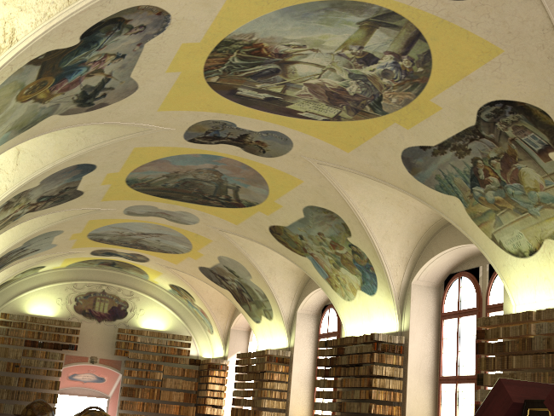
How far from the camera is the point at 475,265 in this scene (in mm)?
18888

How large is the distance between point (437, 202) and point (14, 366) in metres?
22.3

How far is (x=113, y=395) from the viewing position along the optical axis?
35.1 m

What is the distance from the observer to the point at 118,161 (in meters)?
18.2

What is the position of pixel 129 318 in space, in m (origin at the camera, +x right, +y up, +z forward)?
(-6.82, -5.09, 34.66)

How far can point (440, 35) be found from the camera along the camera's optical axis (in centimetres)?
1170

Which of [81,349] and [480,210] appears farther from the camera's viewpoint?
[81,349]

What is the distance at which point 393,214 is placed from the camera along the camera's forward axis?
61.6 ft

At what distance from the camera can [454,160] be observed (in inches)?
582

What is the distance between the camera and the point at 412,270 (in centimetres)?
1993

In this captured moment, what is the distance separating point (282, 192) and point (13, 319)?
692 inches

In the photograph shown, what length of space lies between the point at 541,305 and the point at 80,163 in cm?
1043

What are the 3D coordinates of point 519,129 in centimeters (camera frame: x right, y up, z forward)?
(415, 135, 1303)

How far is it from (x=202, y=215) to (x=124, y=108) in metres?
9.39

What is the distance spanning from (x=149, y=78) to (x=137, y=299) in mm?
23186

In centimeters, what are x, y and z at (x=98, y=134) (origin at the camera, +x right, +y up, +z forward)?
(-379, 156, 1606)

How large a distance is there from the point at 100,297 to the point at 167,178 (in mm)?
15843

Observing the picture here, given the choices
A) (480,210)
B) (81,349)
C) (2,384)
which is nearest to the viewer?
(480,210)

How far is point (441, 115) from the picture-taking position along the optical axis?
1378 centimetres

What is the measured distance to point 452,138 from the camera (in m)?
14.2

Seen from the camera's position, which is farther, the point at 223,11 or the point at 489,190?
the point at 489,190

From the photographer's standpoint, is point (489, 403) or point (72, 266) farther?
point (72, 266)

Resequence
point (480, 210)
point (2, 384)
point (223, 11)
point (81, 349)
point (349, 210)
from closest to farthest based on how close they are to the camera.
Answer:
point (223, 11) < point (480, 210) < point (349, 210) < point (2, 384) < point (81, 349)
